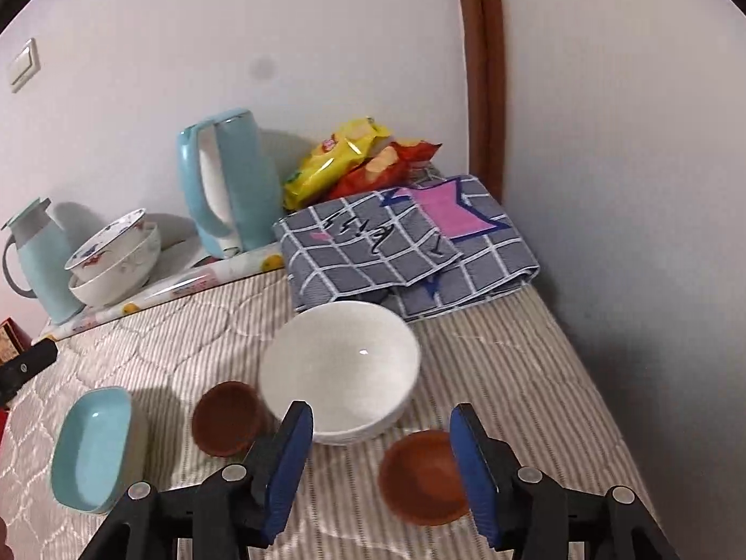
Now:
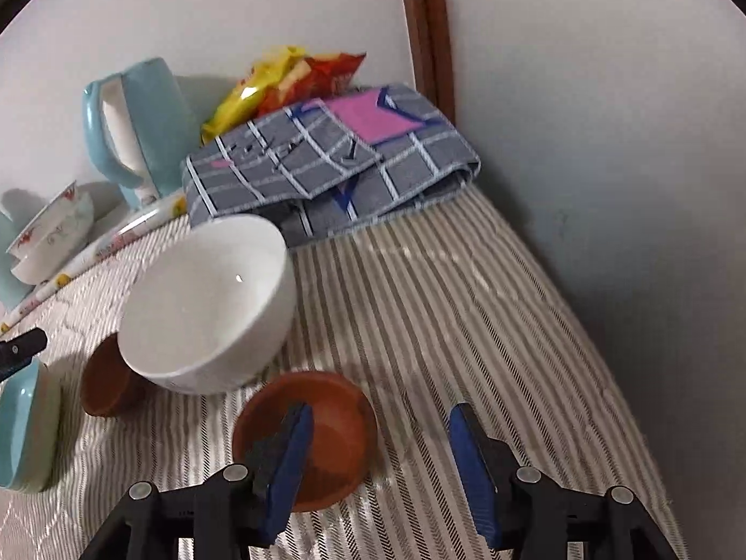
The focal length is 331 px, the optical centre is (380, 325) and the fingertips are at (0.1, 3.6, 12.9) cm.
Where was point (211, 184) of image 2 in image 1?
[321, 261]
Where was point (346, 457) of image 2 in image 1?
[452, 491]
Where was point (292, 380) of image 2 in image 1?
[419, 437]
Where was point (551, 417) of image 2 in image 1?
[584, 470]
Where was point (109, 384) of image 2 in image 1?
[231, 428]
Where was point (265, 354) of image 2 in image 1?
[396, 417]
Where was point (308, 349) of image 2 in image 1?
[416, 413]
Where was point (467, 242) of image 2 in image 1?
[526, 333]
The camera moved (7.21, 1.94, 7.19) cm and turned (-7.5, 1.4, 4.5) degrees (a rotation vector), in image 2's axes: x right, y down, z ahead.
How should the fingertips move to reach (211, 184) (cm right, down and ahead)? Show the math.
In image 1: (321, 261)
Lens distortion: too large to triangulate
Estimated depth ≈ 24.0 cm
Right of the camera ≈ -14.5 cm
Down from the camera ≈ -12.1 cm
From the fingertips = (right, down, depth) - fingertips = (-14.5, -12.1, 24.0) - (0.1, 3.6, 12.9) = (-14.6, -15.7, 11.1) cm
Between the fingers? no
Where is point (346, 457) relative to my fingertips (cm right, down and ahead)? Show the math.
In image 1: (452, 491)
Lens distortion: too large to triangulate
Estimated depth ≈ 15.3 cm
Right of the camera ≈ -1.7 cm
Down from the camera ≈ 6.5 cm
From the fingertips = (right, down, depth) - fingertips = (-1.7, 6.5, 15.3) - (0.1, 3.6, 12.9) = (-1.8, 2.9, 2.4) cm
Between the fingers? no
